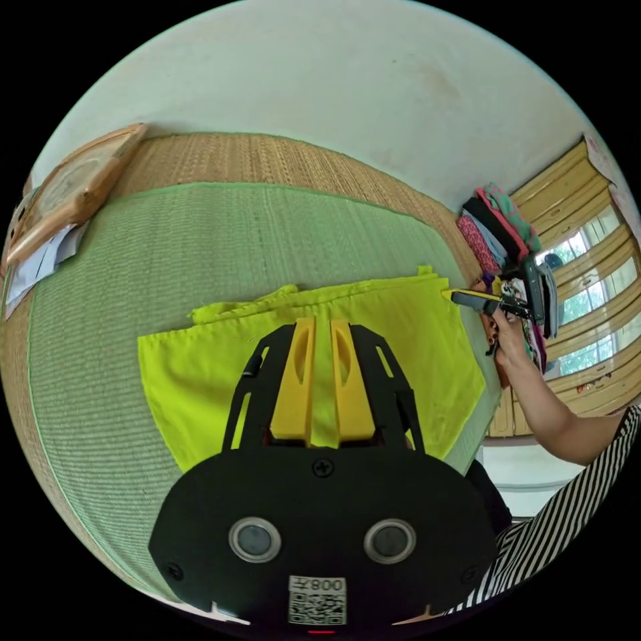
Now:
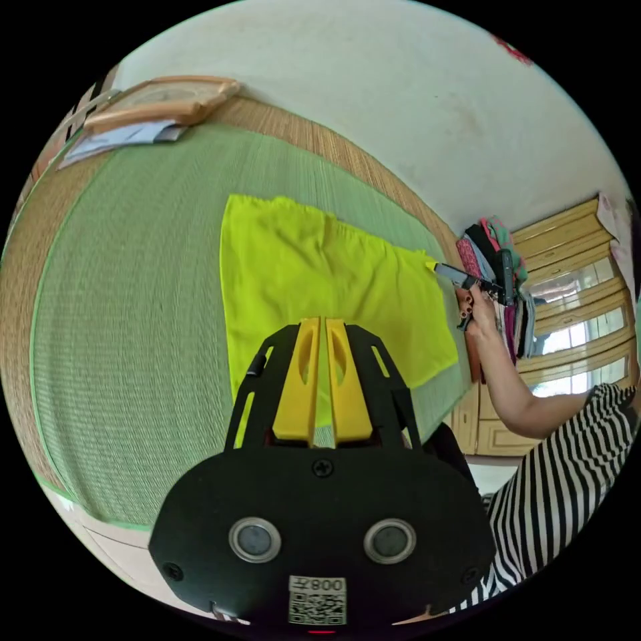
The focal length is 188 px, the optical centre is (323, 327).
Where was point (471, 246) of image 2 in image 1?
[474, 223]
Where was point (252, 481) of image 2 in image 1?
on the gripper
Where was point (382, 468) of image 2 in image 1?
on the gripper
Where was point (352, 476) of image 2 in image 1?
on the gripper
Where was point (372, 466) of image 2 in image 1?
on the gripper
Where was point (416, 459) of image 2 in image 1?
on the gripper
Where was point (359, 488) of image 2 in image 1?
on the gripper
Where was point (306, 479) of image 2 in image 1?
on the gripper
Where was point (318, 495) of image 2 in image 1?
on the gripper
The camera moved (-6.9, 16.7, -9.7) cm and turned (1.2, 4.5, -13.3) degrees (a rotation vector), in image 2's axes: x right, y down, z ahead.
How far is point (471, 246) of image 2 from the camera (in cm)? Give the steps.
Match in image 1: (474, 223)
Lens distortion: too large to triangulate
Depth by eye ≈ 97.9 cm
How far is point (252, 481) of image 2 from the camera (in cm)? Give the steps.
Match in image 1: it moves with the camera, so can't triangulate
Depth by eye ≈ 4.2 cm
